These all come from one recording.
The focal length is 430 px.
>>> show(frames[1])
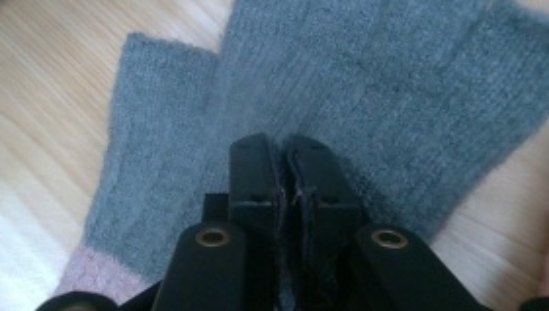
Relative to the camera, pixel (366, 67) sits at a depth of 0.101 m.
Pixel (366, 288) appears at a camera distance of 0.069 m.
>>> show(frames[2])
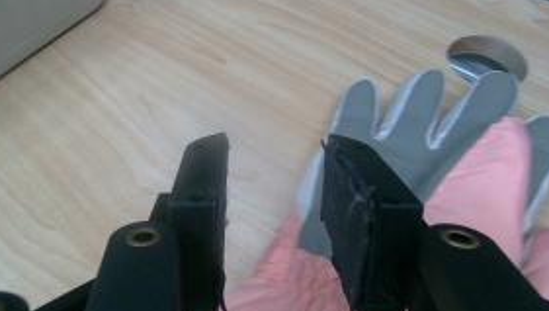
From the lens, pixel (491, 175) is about 0.196 m away.
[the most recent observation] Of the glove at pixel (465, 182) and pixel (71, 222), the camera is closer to the glove at pixel (465, 182).
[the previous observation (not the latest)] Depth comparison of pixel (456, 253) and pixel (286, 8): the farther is pixel (456, 253).
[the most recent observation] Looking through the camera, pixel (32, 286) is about 0.203 m away.
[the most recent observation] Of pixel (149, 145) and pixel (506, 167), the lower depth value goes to pixel (506, 167).
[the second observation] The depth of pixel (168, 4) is 0.324 m.
